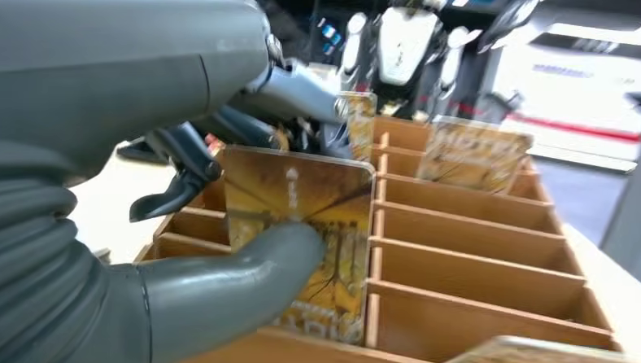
Which one is closer up, the spot at pixel [501, 216] or the spot at pixel [405, 137]?
spot at pixel [501, 216]
what depth is the spot at pixel [509, 135] at
Measure in m. Roughly is fine. Just the number.
0.18
distance camera the spot at pixel [405, 213]
Measure in m. Roughly is fine. Just the number.
0.18
Give an estimate of the distance between the spot at pixel [405, 137] and the spot at pixel [501, 216]. Measure in m. Roughly is fine. Just the number.
0.08
What distance separates the spot at pixel [509, 135] from the spot at pixel [405, 213] in m? Roughly is fine. Just the number.
0.07
